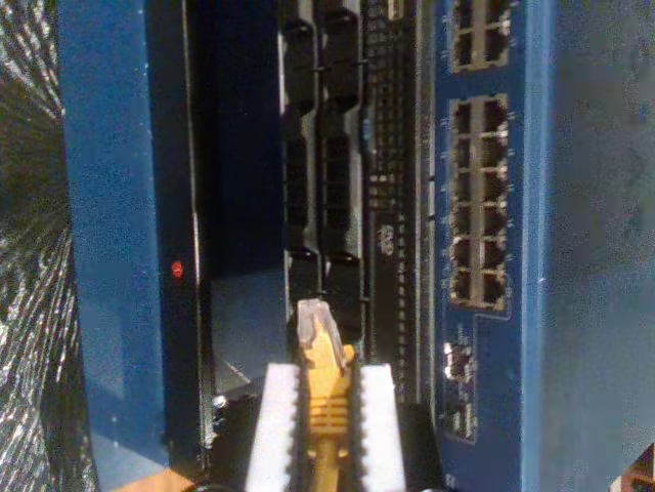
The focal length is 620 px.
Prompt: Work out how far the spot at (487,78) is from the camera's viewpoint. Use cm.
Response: 25.6 cm

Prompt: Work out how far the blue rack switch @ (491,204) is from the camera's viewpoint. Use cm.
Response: 26.2 cm

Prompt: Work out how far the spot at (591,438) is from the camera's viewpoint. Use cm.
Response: 32.4 cm

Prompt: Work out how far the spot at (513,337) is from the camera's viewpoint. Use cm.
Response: 26.2 cm

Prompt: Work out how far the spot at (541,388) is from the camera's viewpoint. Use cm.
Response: 27.0 cm

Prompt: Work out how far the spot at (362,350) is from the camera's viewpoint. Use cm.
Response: 30.3 cm

